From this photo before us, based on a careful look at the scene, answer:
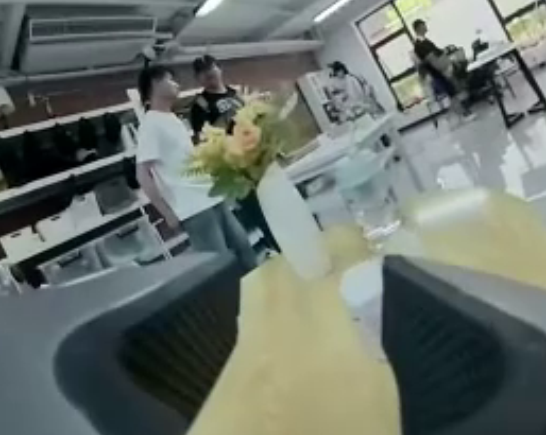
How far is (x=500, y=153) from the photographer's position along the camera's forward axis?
7.762 ft

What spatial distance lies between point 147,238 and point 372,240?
2.491 metres

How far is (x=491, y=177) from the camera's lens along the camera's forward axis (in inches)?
84.07

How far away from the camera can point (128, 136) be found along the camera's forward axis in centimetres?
275.9

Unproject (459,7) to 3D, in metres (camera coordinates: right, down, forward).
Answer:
(3.043, -3.183, 3.782)

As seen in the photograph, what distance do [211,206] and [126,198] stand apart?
113.0cm

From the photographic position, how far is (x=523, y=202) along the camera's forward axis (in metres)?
0.385

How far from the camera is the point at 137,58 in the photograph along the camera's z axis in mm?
3287

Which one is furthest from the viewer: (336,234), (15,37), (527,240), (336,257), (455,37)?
(455,37)

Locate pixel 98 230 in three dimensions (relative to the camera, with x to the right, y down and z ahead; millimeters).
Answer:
(-1407, 168, 2567)

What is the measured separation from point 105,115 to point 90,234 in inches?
39.02

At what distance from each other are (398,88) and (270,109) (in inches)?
203.17

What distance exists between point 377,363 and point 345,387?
38 mm

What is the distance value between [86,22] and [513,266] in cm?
333.2

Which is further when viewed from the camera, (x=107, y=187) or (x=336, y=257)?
(x=107, y=187)

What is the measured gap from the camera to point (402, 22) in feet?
13.894

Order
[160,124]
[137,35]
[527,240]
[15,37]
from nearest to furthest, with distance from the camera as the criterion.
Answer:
[527,240] < [160,124] < [15,37] < [137,35]

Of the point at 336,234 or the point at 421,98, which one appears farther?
the point at 421,98

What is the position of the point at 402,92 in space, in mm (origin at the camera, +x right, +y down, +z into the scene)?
(2199, -2012, 4786)

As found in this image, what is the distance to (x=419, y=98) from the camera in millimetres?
4705

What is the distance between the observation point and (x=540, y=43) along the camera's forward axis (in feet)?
11.685

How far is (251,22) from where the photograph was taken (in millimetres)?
4240

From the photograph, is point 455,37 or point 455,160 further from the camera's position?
point 455,37
